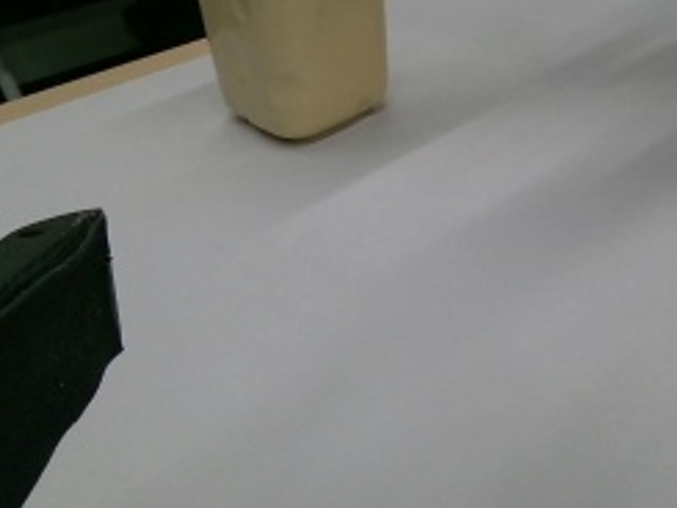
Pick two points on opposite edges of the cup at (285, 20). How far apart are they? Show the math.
True span: about 9.6 cm
Endpoints: (209, 36), (383, 1)
Span in the image = sqrt((383 - 209)^2 + (36 - 1)^2) = 177 px
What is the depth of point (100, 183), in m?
0.31
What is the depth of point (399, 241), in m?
0.26
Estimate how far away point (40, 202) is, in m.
0.30
